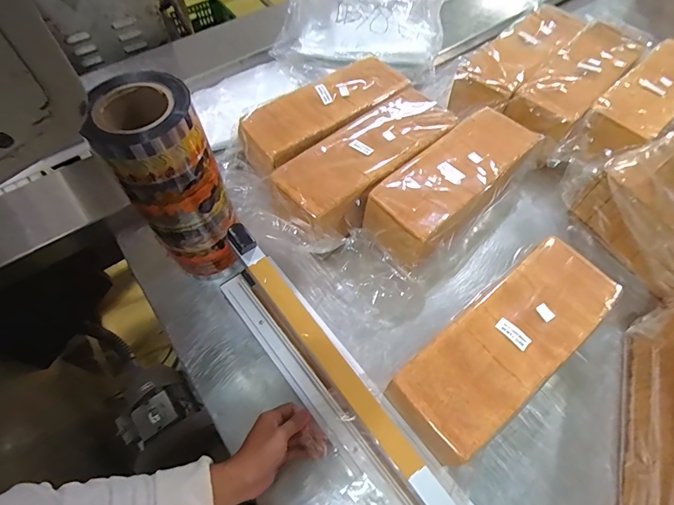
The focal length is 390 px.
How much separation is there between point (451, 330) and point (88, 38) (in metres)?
1.00

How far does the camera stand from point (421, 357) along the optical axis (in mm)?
503

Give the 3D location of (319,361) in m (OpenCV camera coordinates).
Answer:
(-0.024, 0.156, 0.550)

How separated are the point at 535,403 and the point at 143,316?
141.1cm

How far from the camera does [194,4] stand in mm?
2148

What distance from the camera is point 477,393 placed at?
487 millimetres

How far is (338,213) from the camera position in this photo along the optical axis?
627 millimetres

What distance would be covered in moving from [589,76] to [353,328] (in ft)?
2.31

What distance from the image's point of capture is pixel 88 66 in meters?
0.90

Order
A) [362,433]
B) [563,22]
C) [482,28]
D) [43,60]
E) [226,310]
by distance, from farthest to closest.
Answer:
1. [482,28]
2. [563,22]
3. [226,310]
4. [362,433]
5. [43,60]

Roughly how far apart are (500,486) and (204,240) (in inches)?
21.76

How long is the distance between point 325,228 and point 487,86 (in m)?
0.46

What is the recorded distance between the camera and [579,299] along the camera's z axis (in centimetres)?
54.2

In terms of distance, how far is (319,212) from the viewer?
614 mm

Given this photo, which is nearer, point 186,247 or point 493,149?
point 186,247

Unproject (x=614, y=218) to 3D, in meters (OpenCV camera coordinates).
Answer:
(0.505, -0.063, 0.701)

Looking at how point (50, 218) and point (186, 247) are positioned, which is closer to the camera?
point (186, 247)

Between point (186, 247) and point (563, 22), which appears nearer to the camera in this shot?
point (186, 247)

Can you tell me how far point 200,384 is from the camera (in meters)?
0.59

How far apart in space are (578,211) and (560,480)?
482mm

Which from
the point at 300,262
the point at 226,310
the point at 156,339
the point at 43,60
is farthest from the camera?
the point at 156,339

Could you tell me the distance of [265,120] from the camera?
709 mm

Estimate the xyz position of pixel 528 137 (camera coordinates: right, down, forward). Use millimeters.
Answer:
(345, -207, 695)
